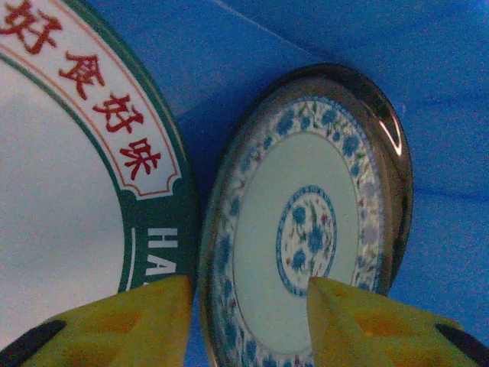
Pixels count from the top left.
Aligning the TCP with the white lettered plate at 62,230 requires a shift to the left.
